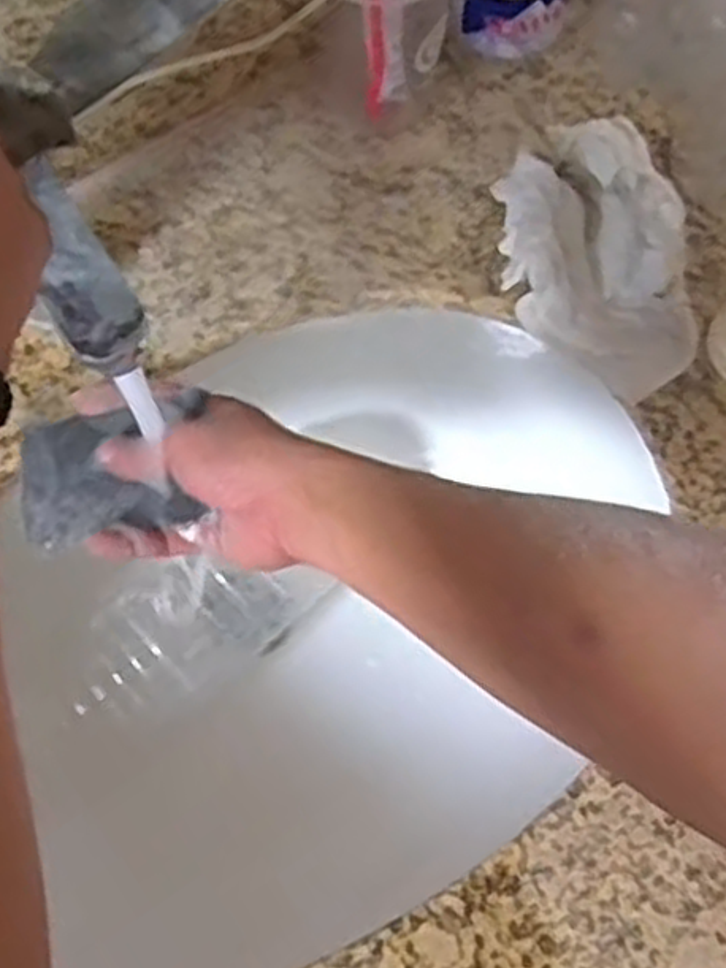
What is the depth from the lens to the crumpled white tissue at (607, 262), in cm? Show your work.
Opposite edges: (600, 118), (631, 407)
Physical span across the view ≈ 16.1 cm
Span in pixels = √((631 - 600)² + (407 - 118)²) = 291 px
Focal length ≈ 1070 px
Depth = focal length × physical span / span in pixels = 1070 × 16.1 / 291 = 59.2 cm
